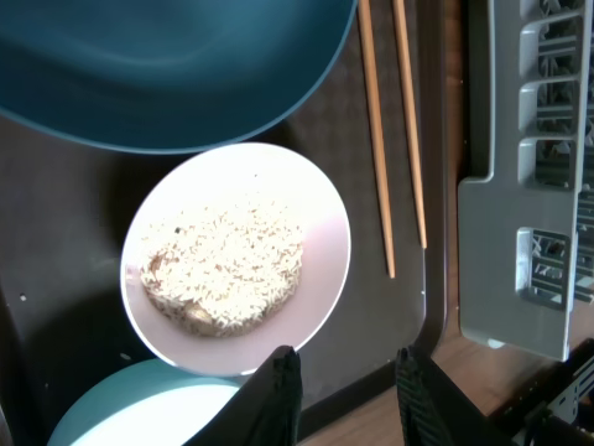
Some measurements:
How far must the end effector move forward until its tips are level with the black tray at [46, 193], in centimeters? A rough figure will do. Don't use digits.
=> ten centimetres
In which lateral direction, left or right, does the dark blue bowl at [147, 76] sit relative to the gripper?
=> left
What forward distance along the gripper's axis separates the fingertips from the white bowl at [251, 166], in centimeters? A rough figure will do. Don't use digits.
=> thirteen centimetres
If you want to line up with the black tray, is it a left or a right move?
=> left
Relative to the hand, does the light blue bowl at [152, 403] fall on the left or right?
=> left
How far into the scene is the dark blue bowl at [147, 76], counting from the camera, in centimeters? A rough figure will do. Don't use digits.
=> twenty centimetres
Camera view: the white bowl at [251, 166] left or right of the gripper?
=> left
